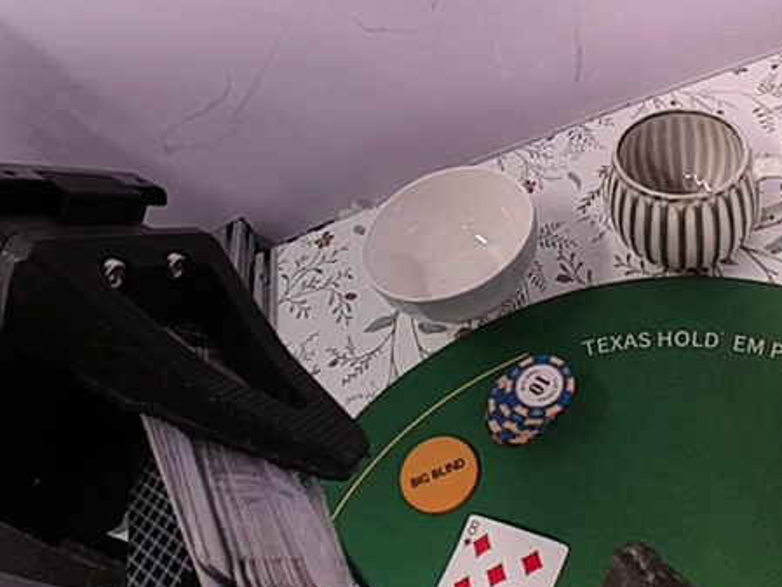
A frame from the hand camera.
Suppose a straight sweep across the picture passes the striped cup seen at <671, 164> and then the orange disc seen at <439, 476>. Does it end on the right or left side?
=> left
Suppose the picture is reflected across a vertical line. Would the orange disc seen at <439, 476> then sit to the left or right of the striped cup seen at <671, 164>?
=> right
